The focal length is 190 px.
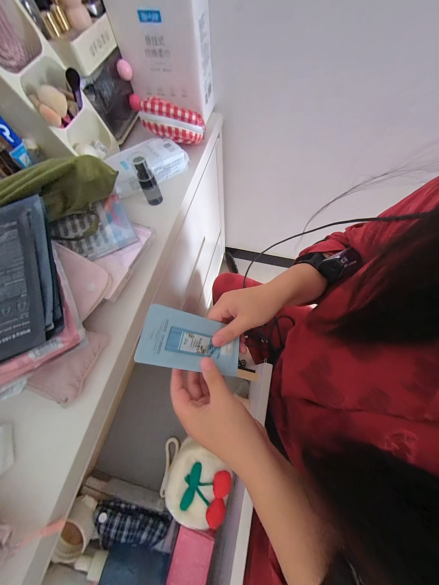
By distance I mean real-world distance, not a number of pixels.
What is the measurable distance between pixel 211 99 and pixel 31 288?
61.4 cm

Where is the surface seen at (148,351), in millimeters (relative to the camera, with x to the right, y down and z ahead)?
(-84, 69, 226)

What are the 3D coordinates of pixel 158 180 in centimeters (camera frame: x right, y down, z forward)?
(-13.5, -24.9, 42.9)

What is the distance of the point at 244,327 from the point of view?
0.27 metres

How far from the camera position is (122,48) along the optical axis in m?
0.42

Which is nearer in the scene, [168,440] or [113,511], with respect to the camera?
[113,511]

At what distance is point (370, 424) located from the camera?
0.701 feet

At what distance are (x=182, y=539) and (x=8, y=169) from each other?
0.75m

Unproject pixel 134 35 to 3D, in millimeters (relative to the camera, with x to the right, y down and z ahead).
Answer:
(-179, -540, 406)

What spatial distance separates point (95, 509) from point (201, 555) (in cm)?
18.9

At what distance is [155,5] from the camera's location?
14.34 inches

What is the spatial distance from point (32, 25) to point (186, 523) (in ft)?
2.83

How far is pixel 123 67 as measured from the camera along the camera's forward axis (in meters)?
0.44

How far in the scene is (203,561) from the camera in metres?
0.30

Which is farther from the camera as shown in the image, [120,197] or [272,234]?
[272,234]

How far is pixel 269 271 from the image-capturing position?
1.12 metres

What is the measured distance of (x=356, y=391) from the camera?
0.25 meters

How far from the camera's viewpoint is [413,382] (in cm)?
18.8

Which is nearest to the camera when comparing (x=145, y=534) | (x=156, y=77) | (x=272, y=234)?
(x=145, y=534)

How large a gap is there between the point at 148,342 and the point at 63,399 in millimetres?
153

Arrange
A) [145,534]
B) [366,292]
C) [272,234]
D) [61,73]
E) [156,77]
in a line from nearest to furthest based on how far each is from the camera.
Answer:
[366,292]
[145,534]
[61,73]
[156,77]
[272,234]

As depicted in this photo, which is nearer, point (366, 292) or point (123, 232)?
point (366, 292)

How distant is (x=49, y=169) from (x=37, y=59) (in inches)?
8.18
